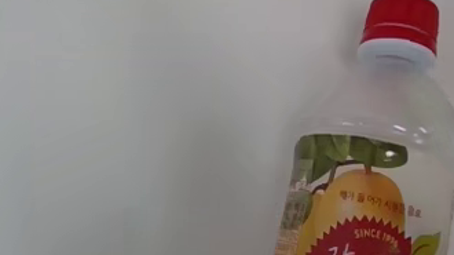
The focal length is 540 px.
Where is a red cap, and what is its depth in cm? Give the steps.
Position in the image: (418, 19)
Edge pixels: (368, 14), (437, 26)
Apparent size = sqrt((437 - 368)^2 + (26 - 14)^2) = 70 px
True size: about 2.9 cm
Depth = focal length * true size / apparent size = 540 * 2.9 / 70 = 22.4 cm
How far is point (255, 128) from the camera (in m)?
0.263
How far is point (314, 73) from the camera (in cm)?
26.7
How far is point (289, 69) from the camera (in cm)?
27.0
